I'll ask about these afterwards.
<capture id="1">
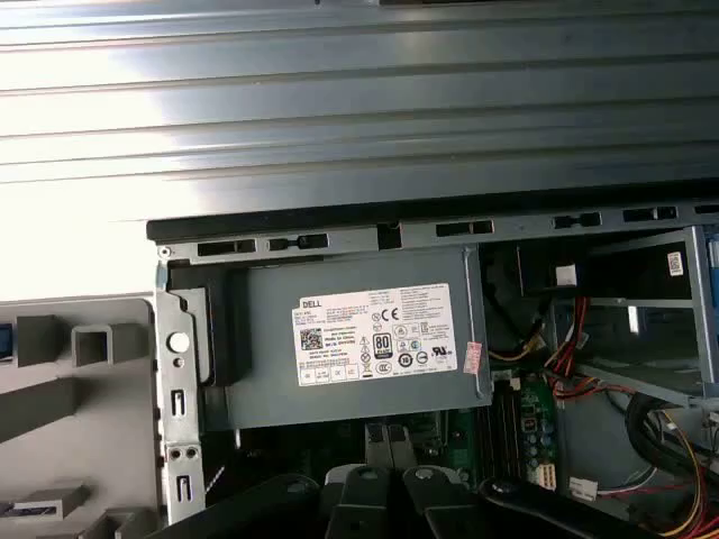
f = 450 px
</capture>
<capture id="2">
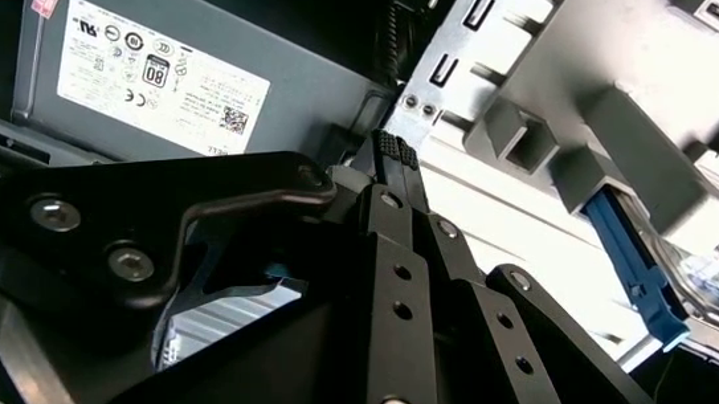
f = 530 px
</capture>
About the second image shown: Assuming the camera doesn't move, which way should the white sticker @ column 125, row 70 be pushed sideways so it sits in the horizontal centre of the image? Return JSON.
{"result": "right"}

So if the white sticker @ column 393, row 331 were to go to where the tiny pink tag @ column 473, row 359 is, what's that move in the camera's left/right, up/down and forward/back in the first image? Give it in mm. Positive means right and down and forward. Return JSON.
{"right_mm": 39, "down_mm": 13, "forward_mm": 0}

